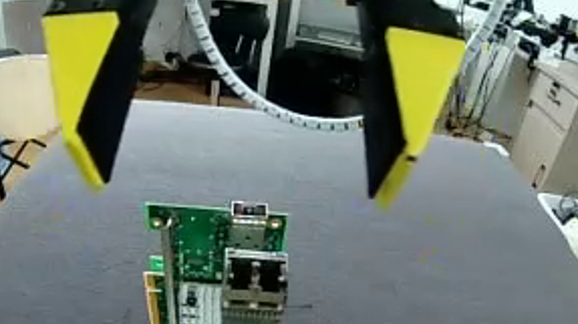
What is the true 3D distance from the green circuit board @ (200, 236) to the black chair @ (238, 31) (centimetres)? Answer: 217.0 cm
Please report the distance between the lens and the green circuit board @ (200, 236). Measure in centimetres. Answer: 19.6 cm
